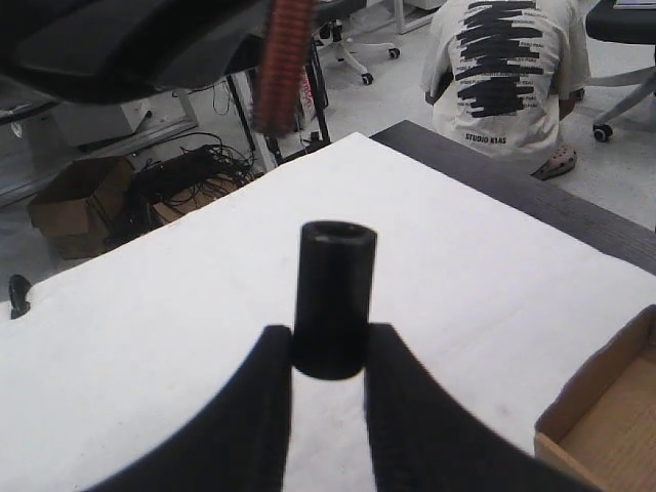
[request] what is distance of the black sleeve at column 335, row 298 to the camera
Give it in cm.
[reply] About 11.3cm
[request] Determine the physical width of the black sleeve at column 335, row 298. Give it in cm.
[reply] About 1.7cm
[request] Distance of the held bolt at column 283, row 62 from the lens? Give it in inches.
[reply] About 4.4in
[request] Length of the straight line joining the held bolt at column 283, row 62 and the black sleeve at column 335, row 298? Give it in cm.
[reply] About 5.4cm
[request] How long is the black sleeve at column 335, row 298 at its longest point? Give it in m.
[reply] About 0.037m
